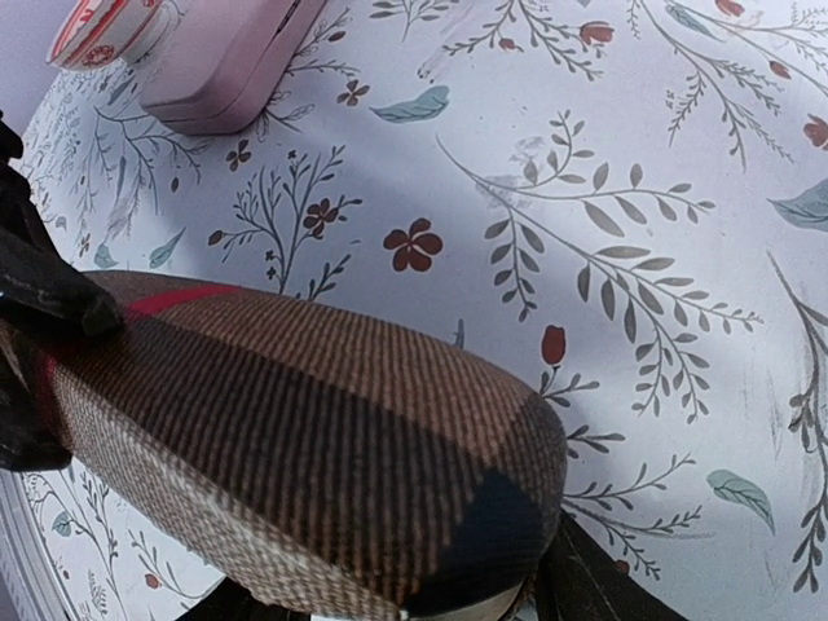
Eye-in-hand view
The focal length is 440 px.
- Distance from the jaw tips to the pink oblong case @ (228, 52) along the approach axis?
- In the pointing direction, the distance still to close between the jaws and the pink oblong case @ (228, 52) is 4.1 in.
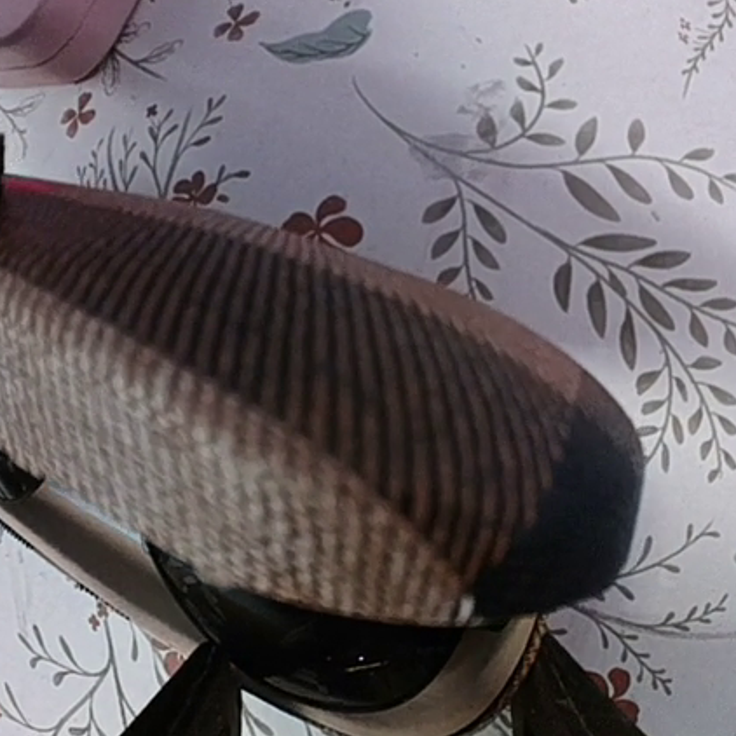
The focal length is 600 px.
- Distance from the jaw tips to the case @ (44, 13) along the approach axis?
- In the pointing direction, the distance still to close between the jaws and the case @ (44, 13) is 3.5 in.
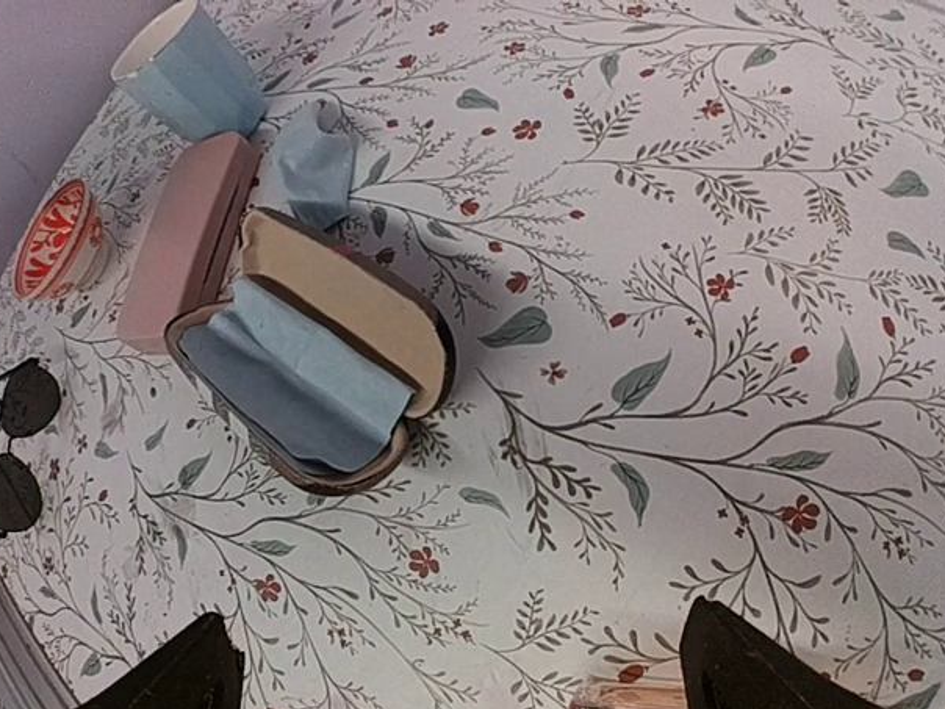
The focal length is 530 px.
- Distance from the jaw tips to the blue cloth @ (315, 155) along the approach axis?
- In the pointing direction, the distance still to close between the jaws and the blue cloth @ (315, 155) is 10.4 in.
